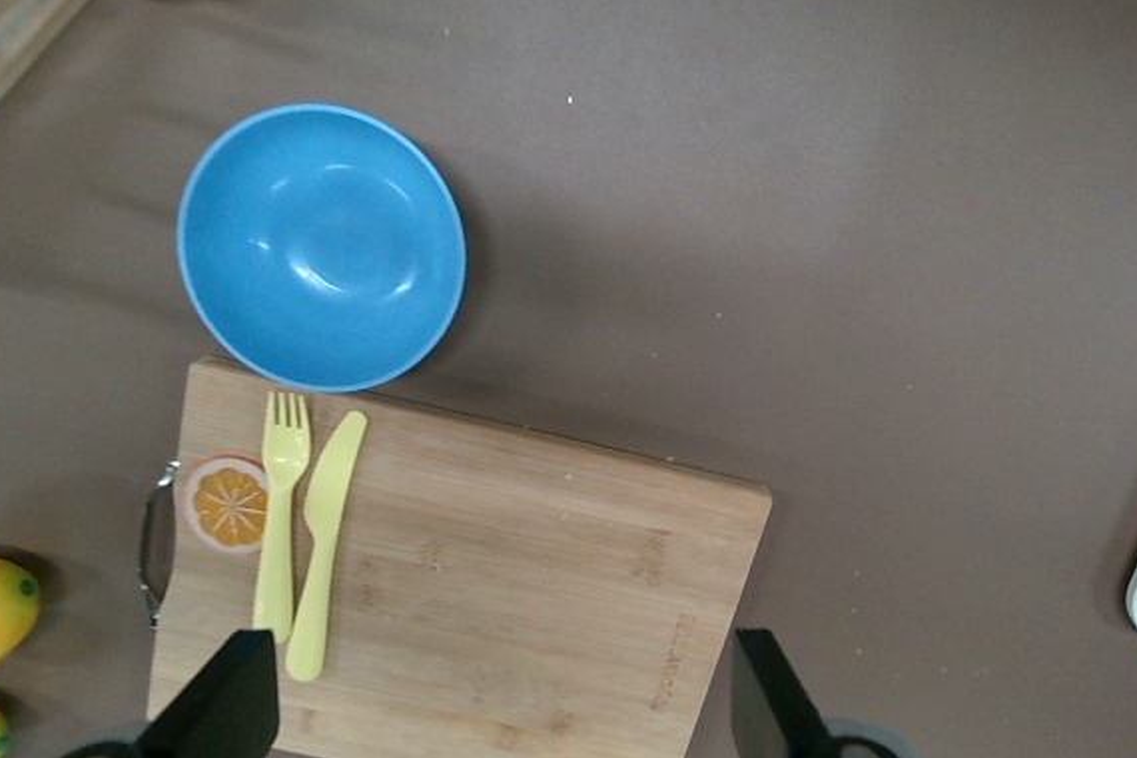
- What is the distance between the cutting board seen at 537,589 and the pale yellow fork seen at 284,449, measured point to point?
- 164 millimetres
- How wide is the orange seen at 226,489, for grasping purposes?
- 47 millimetres
